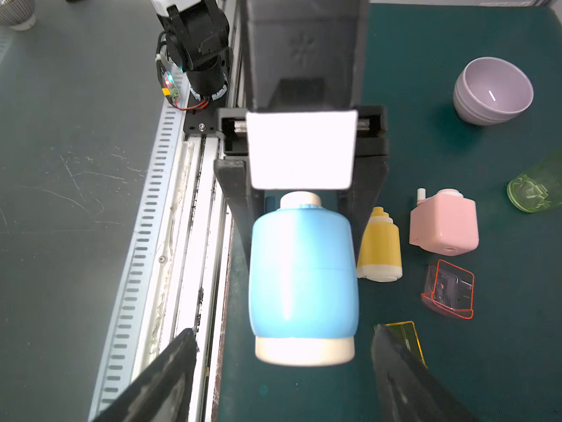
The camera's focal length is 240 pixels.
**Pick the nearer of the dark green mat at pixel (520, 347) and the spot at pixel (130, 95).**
Should be the dark green mat at pixel (520, 347).

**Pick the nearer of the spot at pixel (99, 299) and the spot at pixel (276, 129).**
Should be the spot at pixel (276, 129).

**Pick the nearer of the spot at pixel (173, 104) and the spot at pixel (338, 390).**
Should be the spot at pixel (338, 390).

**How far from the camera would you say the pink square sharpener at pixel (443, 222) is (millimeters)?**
It's about 308 mm away.

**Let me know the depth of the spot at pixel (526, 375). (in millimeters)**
About 325 mm.

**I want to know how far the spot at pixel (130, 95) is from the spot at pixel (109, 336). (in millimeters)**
That's roughly 388 mm.

